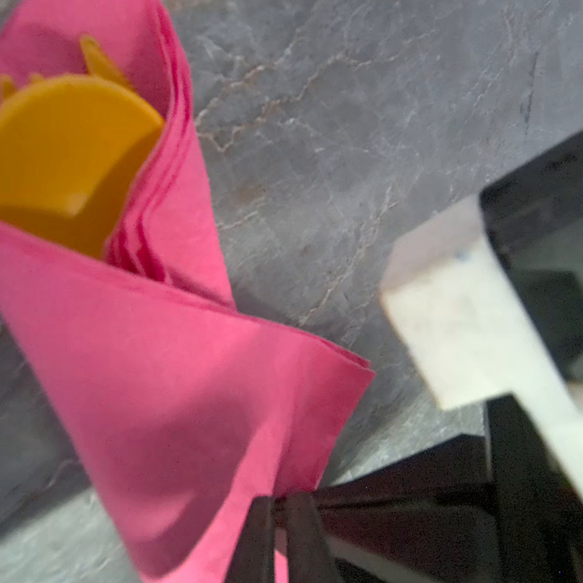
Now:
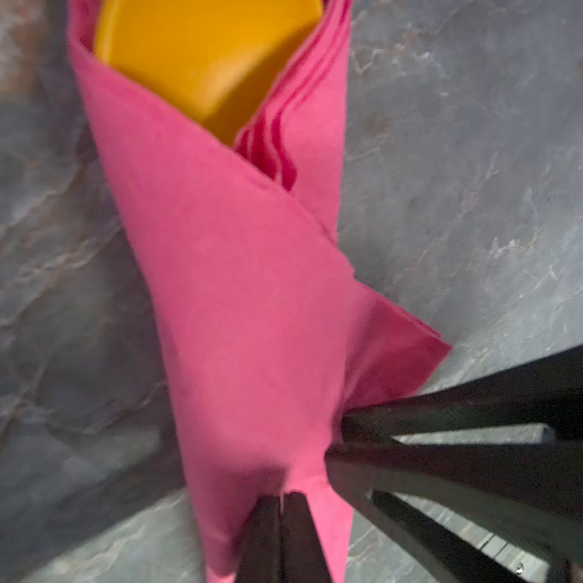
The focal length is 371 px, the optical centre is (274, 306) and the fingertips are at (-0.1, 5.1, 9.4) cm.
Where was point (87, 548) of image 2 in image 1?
out of view
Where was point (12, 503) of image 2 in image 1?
out of view
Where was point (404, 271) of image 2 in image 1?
[310, 312]
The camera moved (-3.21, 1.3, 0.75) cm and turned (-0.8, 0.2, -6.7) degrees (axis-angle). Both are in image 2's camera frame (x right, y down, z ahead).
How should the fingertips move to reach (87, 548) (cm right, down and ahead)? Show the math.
In image 1: out of view, so can't triangulate
Estimated depth ≈ 9.3 cm
Right of the camera ≈ -4.7 cm
Down from the camera ≈ 5.7 cm
Offset = (right, down, depth) − fingertips = (-4.7, 5.7, 9.3) − (-0.1, 5.1, 9.4) = (-4.6, 0.6, -0.1) cm
Between the fingers? maybe
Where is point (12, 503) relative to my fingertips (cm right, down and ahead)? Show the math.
In image 1: out of view, so can't triangulate
Estimated depth ≈ 8.0 cm
Right of the camera ≈ -5.7 cm
Down from the camera ≈ 4.0 cm
Offset = (right, down, depth) − fingertips = (-5.7, 4.0, 8.0) − (-0.1, 5.1, 9.4) = (-5.6, -1.1, -1.4) cm
Between the fingers? no
